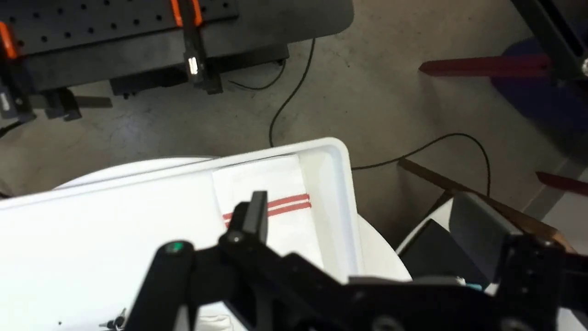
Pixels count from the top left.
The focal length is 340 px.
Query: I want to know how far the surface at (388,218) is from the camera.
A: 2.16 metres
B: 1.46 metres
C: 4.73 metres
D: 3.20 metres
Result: B
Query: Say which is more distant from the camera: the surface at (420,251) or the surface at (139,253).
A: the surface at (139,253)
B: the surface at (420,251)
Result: B
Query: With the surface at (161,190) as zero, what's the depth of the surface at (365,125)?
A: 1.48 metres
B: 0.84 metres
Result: B
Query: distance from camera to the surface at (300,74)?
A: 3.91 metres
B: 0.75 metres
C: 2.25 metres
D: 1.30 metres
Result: D
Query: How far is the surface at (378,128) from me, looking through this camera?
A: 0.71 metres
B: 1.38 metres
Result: B
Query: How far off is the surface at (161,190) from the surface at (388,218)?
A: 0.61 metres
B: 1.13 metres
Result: B
